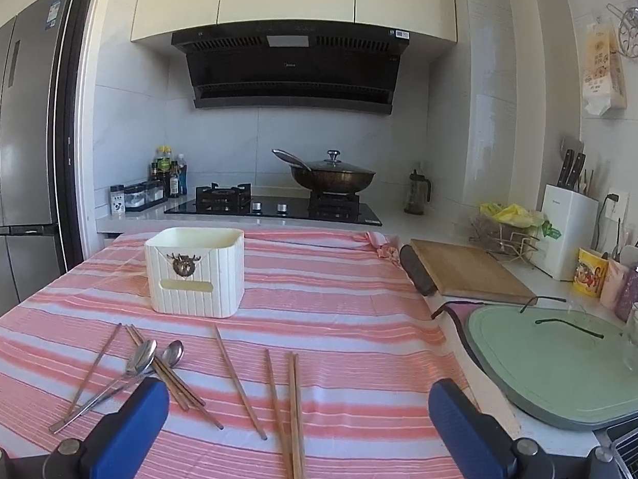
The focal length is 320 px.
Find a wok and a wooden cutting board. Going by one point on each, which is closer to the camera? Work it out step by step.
Wok: at (329, 174), depth ~ 100.9 cm
Wooden cutting board: at (463, 271), depth ~ 57.6 cm
Depths: 57.6 < 100.9
Answer: wooden cutting board
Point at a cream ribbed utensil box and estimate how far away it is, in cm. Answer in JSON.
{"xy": [193, 265], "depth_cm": 48.4}
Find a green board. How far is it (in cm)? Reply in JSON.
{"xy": [538, 362], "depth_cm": 31.0}
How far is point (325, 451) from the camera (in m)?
0.292
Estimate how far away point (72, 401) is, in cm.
30.3
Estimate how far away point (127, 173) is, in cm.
110.1
